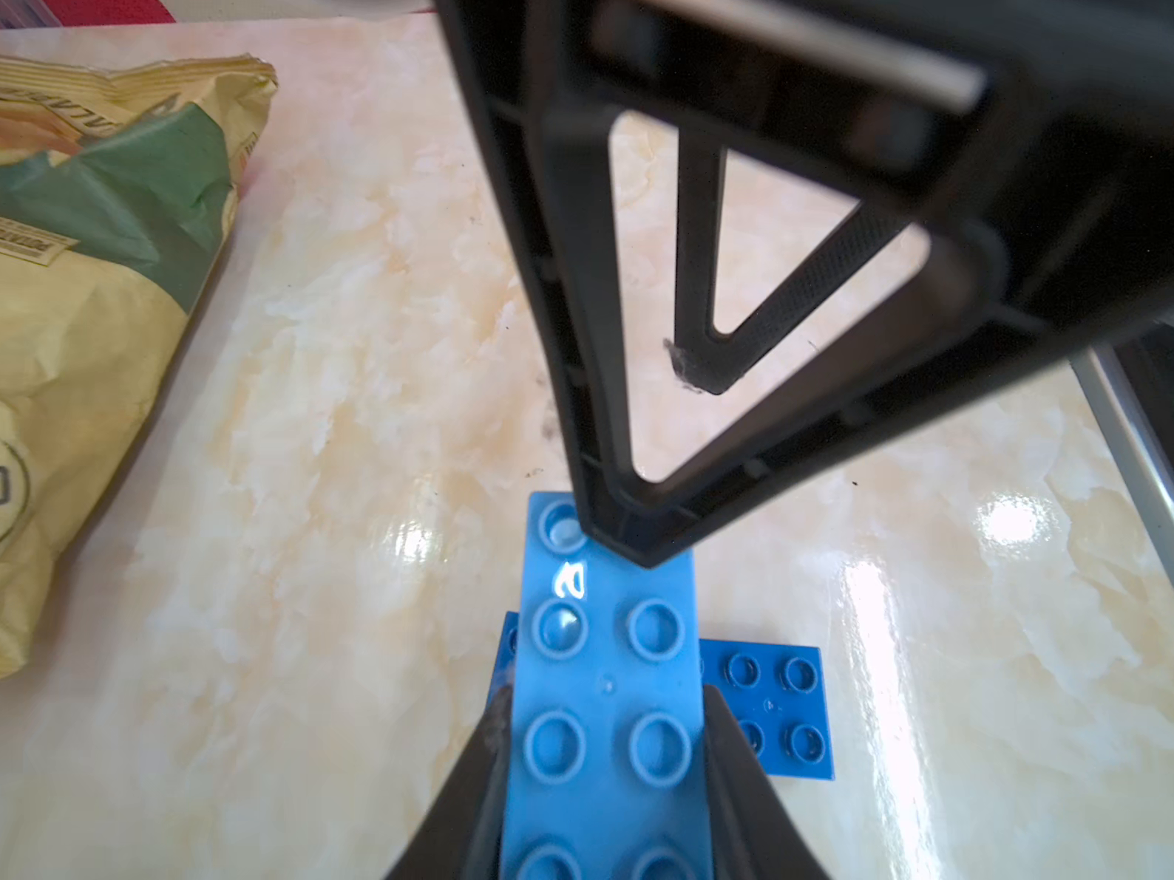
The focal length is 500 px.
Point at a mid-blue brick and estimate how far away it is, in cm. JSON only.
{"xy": [608, 804], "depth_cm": 7.3}
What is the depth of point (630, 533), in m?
0.084
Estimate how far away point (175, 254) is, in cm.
20.9
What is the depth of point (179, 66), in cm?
24.1
